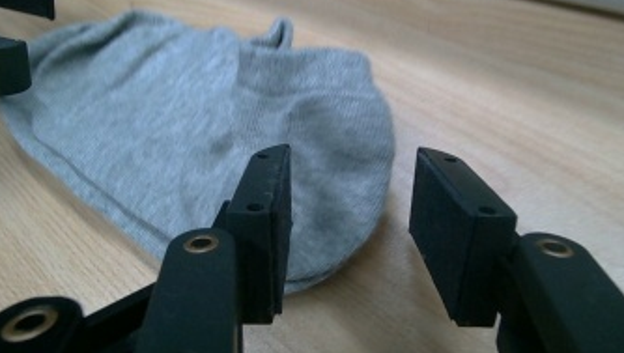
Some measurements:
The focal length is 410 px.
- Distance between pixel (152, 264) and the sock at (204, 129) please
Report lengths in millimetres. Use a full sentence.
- The straight-line distance between pixel (152, 264) and the sock at (204, 129) is 45 millimetres.
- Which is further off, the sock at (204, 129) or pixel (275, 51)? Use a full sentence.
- Of the pair the sock at (204, 129) and pixel (275, 51), the one farther out is the sock at (204, 129).
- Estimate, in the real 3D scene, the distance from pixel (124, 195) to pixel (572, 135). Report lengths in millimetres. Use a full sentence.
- The distance from pixel (124, 195) to pixel (572, 135) is 140 millimetres.
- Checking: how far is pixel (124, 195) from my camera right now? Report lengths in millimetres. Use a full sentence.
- The range from the camera to pixel (124, 195) is 130 millimetres.
